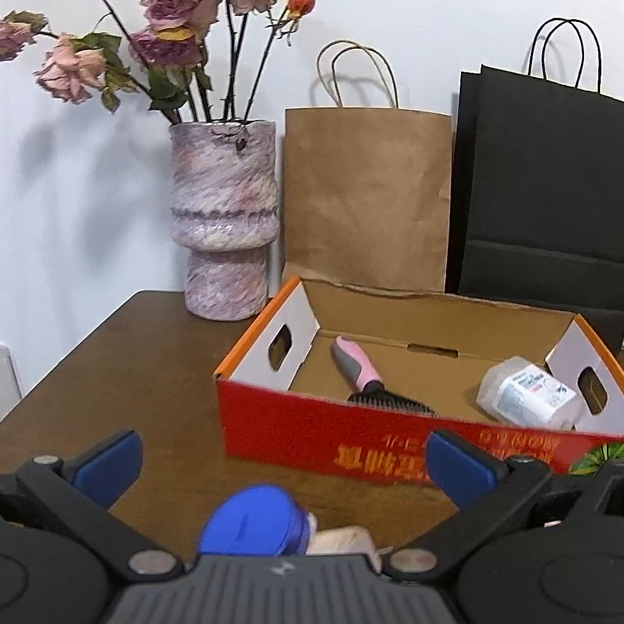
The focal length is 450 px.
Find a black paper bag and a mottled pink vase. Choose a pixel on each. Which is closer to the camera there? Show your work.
Black paper bag: pixel (554, 165), depth ≈ 40.3 cm
Mottled pink vase: pixel (226, 187), depth ≈ 45.6 cm
Comparison: 40.3 < 45.6
Answer: black paper bag
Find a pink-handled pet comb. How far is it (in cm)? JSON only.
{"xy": [352, 359], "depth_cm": 41.4}
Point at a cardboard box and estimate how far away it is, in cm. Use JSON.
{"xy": [285, 413], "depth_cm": 28.8}
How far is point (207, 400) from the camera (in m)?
0.389
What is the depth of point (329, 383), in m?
0.415
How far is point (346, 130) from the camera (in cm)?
48.1
